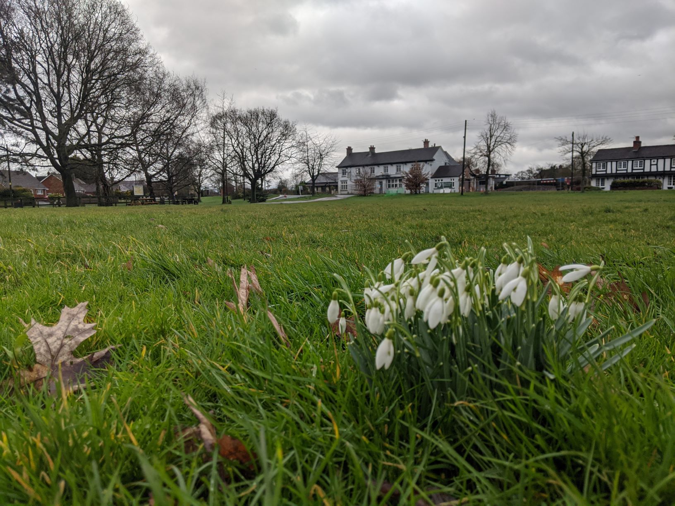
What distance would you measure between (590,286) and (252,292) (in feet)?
6.52

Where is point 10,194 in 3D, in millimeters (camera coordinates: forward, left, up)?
(50688, 40665, 7340)

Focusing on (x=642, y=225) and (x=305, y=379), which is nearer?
(x=305, y=379)

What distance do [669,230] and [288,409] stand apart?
907 centimetres

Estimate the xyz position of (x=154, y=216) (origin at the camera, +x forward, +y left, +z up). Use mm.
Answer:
(10453, 4700, 929)

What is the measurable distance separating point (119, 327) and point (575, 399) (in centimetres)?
218

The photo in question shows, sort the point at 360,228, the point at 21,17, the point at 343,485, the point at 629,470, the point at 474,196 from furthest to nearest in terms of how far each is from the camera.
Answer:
the point at 474,196 > the point at 21,17 > the point at 360,228 > the point at 343,485 > the point at 629,470

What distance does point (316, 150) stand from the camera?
70688 millimetres

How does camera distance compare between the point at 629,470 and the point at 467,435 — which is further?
the point at 467,435

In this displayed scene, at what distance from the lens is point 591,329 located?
2.12 metres

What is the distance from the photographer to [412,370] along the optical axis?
1.43 meters

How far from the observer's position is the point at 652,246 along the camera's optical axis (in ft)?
13.1

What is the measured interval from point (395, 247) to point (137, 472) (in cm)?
391

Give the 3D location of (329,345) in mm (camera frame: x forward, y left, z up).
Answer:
(1858, 37, -422)

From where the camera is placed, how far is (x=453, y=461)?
45.5 inches

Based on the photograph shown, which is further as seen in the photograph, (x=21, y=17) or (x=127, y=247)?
(x=21, y=17)

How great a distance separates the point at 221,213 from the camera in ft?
45.8

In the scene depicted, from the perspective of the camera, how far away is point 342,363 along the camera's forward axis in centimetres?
162

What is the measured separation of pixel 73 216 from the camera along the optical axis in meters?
10.8

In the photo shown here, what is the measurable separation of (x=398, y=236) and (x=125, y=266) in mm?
3927

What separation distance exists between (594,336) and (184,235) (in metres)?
5.64

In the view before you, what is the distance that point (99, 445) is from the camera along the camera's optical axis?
1.17 m

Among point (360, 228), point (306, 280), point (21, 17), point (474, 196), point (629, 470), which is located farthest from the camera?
point (474, 196)
